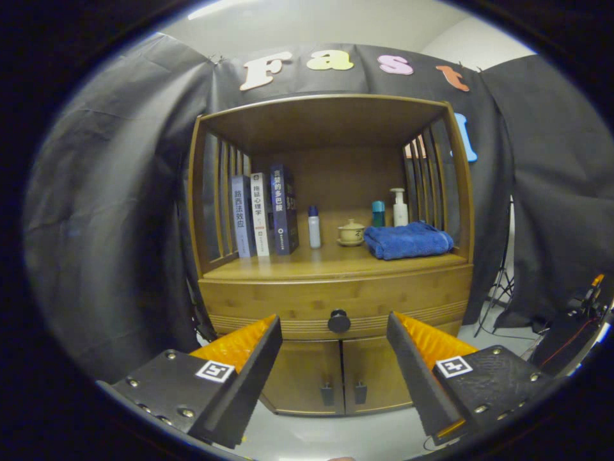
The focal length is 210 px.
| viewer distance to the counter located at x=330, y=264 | 406 millimetres |
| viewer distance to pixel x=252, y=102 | 748 millimetres |
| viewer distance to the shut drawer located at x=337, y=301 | 331 millimetres |
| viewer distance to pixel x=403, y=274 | 325 millimetres |
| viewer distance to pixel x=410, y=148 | 561 millimetres |
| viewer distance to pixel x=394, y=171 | 657 millimetres |
